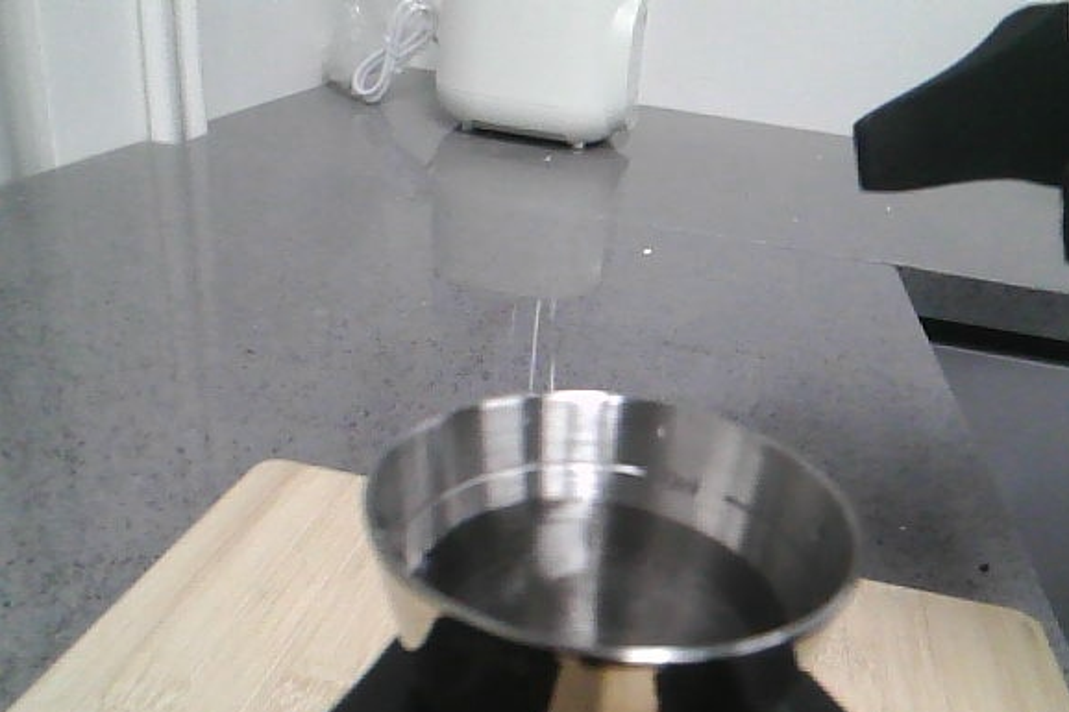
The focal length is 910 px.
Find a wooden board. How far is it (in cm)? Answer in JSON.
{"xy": [221, 657], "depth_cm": 24.1}
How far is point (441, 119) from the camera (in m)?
0.974
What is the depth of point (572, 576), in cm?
9.8
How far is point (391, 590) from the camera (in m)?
0.075
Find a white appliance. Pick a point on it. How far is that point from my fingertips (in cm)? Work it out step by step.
Where the fingertips would meet: pixel (586, 666), depth ≈ 11.6 cm
White appliance: pixel (544, 69), depth ≈ 88.4 cm
Forward = object depth − fingertip depth = 88.4 − 11.6 = 76.8 cm
Right of the fingertips ≈ -4.3 cm
Down from the fingertips ≈ -35.9 cm
Distance = √(forward² + right² + down²) = √(76.8² + (-4.3)² + (-35.9)²) = 84.9 cm
